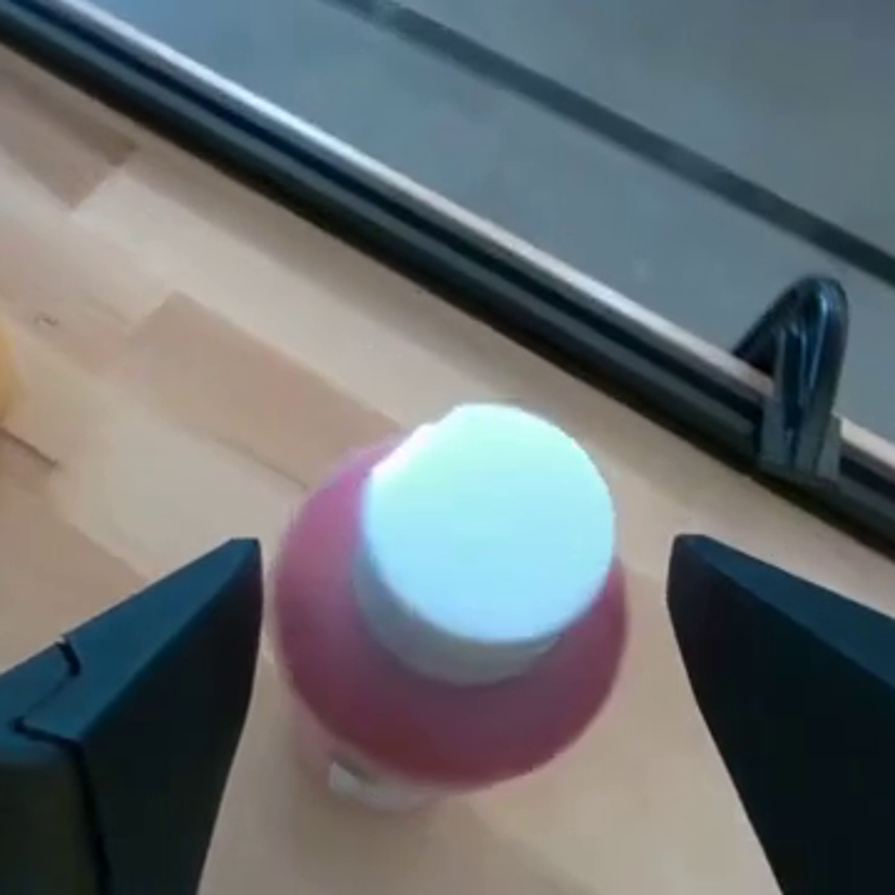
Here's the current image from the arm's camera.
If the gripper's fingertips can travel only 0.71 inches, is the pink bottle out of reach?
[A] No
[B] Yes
B
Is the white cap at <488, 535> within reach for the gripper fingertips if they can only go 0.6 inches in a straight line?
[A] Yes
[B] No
B
